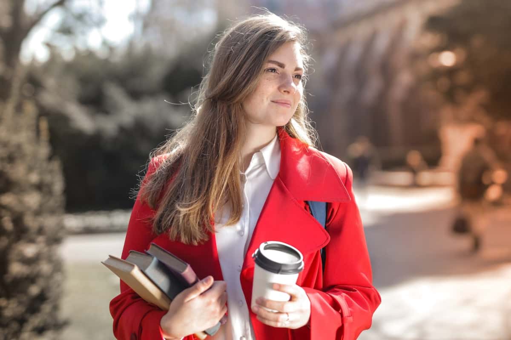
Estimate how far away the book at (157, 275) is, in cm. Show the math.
Endpoints: (130, 251), (178, 294)
True span ≈ 19.5 cm
Span in pixels = √((178 - 130)² + (294 - 251)²) = 64 px
Focal length ≈ 530 px
Distance = focal length · true span / span in pixels = 530 · 19.5 / 64 = 161.5 cm
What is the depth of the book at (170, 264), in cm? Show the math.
Endpoints: (150, 245), (198, 281)
True span ≈ 18.2 cm
Span in pixels = √((198 - 150)² + (281 - 245)²) = 60 px
Distance = focal length · true span / span in pixels = 530 · 18.2 / 60 = 160.8 cm
